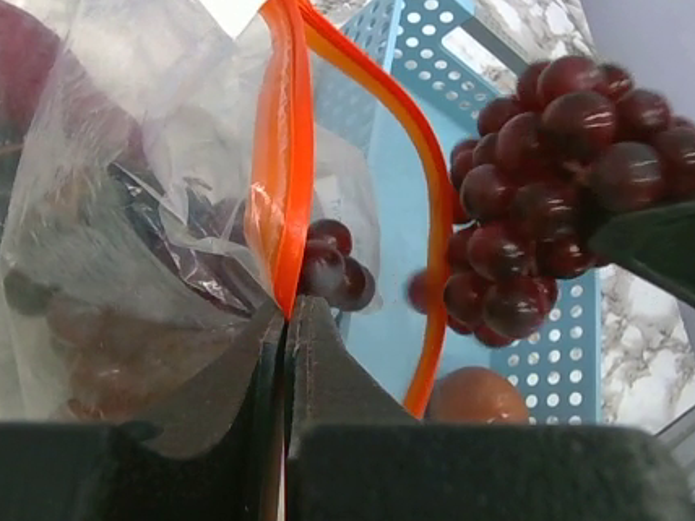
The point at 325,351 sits 4in from the camera.
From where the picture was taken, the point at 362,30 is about 16in away.
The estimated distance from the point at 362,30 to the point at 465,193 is 9in.
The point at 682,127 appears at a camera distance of 7in.
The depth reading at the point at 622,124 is 7in.
